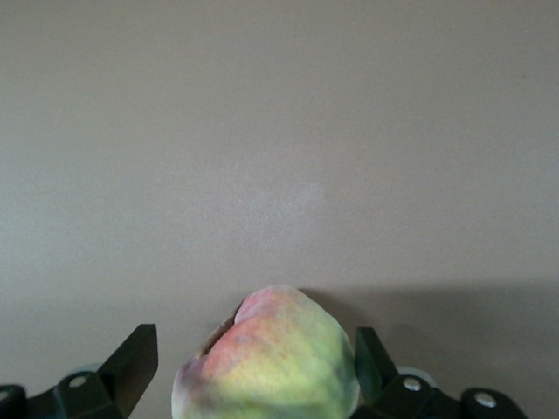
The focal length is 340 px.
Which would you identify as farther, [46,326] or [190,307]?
[46,326]

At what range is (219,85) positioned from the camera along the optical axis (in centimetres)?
21.4

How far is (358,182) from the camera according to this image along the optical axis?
187 millimetres

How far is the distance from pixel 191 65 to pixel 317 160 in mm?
107

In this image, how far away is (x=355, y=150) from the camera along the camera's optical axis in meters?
0.19

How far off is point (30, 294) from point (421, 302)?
248 millimetres

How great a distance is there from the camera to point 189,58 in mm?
221

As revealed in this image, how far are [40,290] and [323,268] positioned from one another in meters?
0.19

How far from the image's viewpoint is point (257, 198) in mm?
199

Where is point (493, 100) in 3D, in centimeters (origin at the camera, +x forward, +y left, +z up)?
(17.7, -11.2, 5.8)

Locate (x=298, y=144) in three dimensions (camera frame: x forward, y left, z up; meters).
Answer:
(0.197, -0.010, 0.039)

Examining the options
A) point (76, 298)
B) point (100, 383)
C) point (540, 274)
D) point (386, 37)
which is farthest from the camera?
point (76, 298)

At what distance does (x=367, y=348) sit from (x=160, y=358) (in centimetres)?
13.2

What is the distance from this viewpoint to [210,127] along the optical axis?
21.1 cm

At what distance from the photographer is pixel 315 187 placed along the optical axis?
192mm

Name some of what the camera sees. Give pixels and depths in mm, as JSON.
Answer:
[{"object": "pale yellow-green peach", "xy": [272, 358], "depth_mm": 120}]

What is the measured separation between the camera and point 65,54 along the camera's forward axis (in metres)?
0.24

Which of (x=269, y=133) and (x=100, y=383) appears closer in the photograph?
(x=100, y=383)
